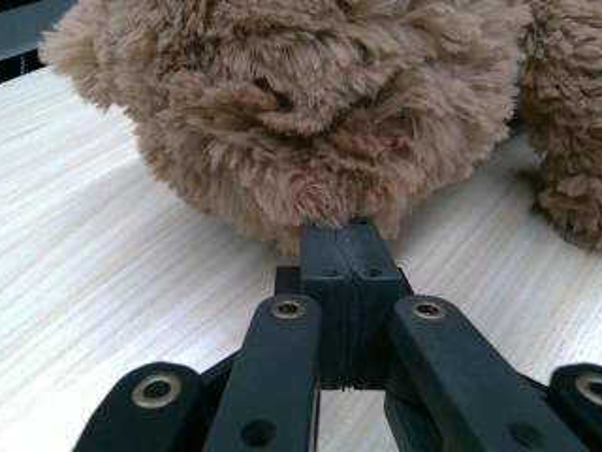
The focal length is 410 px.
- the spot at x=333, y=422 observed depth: 0.12 meters.
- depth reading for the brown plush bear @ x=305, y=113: 0.09 meters.
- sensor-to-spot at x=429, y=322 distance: 0.07 meters.
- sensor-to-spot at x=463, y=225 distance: 0.17 meters.
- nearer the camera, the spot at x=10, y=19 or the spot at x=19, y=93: The spot at x=19, y=93.
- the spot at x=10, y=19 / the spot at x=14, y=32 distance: 0.05 meters.
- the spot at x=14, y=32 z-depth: 1.62 meters.
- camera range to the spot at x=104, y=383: 0.13 meters.
